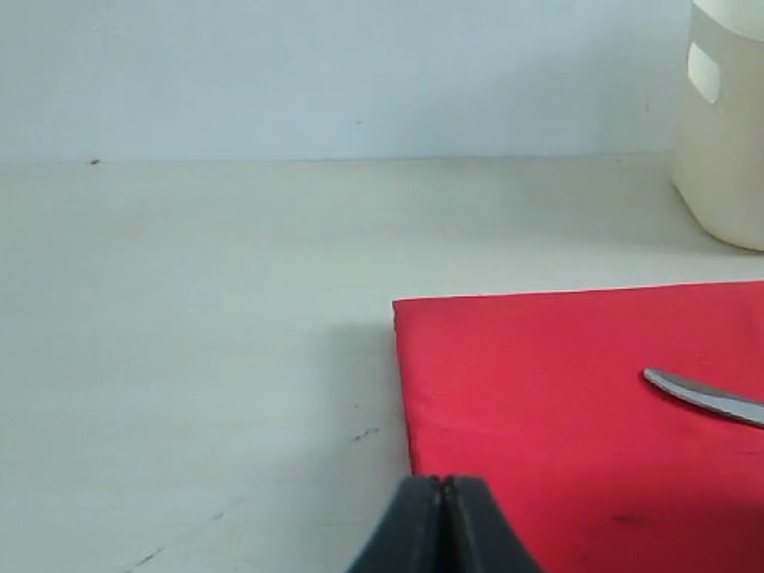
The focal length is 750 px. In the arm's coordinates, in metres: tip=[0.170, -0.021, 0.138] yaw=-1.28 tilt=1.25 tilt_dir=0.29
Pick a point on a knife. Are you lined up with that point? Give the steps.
Knife: at (716, 400)
Going straight down, the gripper lands: below the image
Gap right in the image ≈ 0.134 m
Gap up in the image ≈ 0.191 m
Image right, in the arm's axes = (cos(yaw), sin(yaw)) = (cos(-1.28), sin(-1.28)) = (0.287, -0.958)
Image up, in the arm's axes = (-sin(yaw), cos(yaw)) = (0.958, 0.287)
Move = gap right * image right + gap up * image up = 0.134 * (0.287, -0.958) + 0.191 * (0.958, 0.287) = (0.221, -0.074) m
New position = tip + move = (0.170, -0.021) + (0.221, -0.074) = (0.391, -0.095) m
Length of the move = sqrt(0.221^2 + (-0.074)^2) = 0.233 m
Lined up (within 0.02 m)? 0.233 >= 0.02, so no
